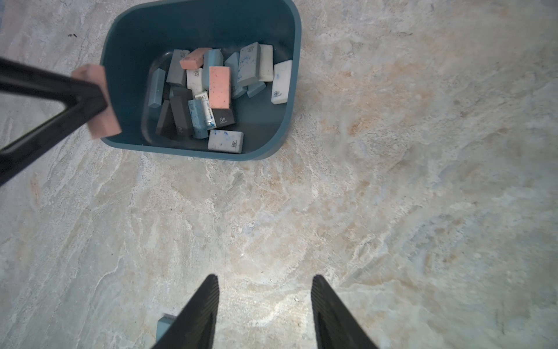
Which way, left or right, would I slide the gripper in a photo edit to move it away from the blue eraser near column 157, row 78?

right

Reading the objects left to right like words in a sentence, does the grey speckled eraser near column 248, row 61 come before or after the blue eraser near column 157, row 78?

after

